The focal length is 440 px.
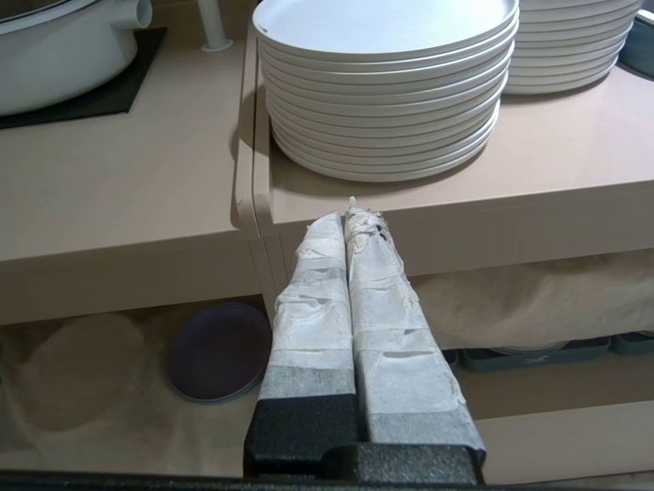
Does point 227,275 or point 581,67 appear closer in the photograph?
point 227,275

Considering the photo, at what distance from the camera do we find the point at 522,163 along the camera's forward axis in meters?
0.423

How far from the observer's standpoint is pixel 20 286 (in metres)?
0.407

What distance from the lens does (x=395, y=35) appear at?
0.348 metres

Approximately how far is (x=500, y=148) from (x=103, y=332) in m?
0.759

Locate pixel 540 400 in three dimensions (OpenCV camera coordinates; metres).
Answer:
(0.354, 0.258, 0.741)

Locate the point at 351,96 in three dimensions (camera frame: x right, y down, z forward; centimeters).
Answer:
(1.8, -11.7, 34.6)

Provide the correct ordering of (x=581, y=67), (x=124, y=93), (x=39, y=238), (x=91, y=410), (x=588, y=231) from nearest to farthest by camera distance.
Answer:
(x=39, y=238) → (x=588, y=231) → (x=581, y=67) → (x=124, y=93) → (x=91, y=410)

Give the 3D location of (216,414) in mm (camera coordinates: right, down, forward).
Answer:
(-181, 275, 704)

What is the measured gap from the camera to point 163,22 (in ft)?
2.658

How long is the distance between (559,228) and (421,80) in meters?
0.206

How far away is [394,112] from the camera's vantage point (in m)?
0.351

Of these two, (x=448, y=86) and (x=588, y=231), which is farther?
(x=588, y=231)

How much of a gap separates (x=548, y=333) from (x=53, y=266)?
0.702 metres

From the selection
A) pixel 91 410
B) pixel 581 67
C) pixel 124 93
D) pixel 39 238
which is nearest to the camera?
pixel 39 238

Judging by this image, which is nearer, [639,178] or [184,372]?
[639,178]

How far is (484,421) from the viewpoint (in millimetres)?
724

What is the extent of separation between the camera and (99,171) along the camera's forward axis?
47.1cm

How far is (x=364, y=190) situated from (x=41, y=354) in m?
0.744

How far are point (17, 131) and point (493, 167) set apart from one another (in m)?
0.587

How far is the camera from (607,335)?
74.6cm

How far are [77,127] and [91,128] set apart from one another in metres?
0.022

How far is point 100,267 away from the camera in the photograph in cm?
40.1
